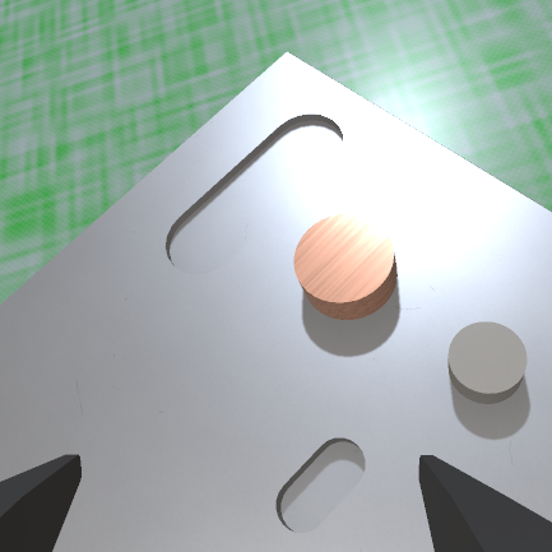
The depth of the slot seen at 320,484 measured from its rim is 0.005 metres.
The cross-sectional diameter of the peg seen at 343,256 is 0.029 metres.
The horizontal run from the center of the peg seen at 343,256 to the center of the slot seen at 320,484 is 0.061 metres.
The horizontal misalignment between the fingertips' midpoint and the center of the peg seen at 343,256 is 0.063 metres.
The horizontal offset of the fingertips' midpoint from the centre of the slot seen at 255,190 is 0.097 metres.
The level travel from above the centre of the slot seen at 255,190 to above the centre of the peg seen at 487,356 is 0.095 metres.
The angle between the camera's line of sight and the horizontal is 59 degrees.
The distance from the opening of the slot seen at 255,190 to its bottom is 0.003 metres.
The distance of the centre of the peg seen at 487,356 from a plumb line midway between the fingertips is 0.062 metres.
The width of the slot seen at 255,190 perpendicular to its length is 0.027 metres.
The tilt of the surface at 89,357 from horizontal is 0 degrees.
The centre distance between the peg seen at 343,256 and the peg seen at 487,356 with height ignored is 0.048 metres.
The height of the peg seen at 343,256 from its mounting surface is 0.012 metres.
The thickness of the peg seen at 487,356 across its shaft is 0.019 metres.
